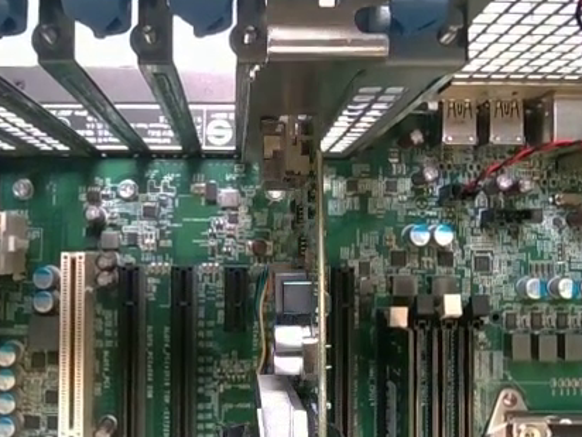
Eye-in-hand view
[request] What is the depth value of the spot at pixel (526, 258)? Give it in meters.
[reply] About 0.231 m.
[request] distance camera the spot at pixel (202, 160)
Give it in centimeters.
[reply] About 22.2 cm.
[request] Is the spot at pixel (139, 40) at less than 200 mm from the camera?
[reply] Yes.
